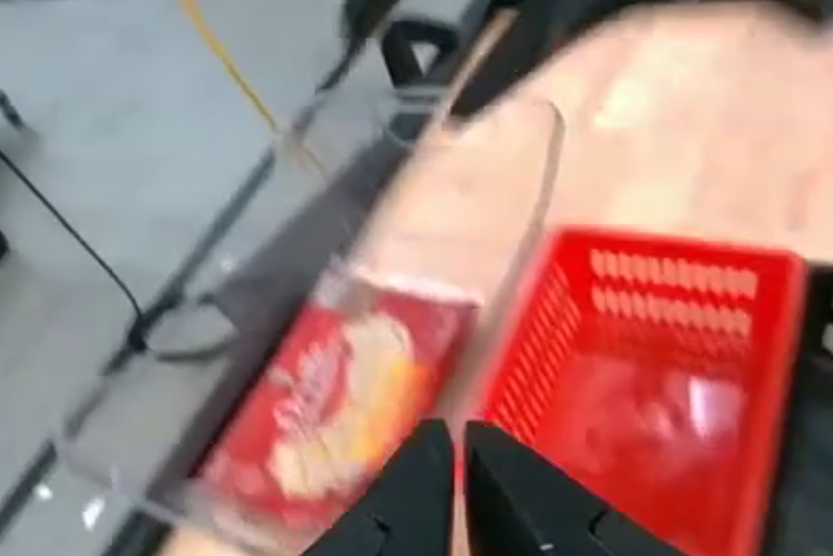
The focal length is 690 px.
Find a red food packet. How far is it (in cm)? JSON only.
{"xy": [343, 394], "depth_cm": 37.2}
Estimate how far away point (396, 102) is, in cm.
53.9
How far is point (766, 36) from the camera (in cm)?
47.5
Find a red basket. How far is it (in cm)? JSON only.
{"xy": [643, 371], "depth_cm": 34.8}
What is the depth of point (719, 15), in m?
0.503
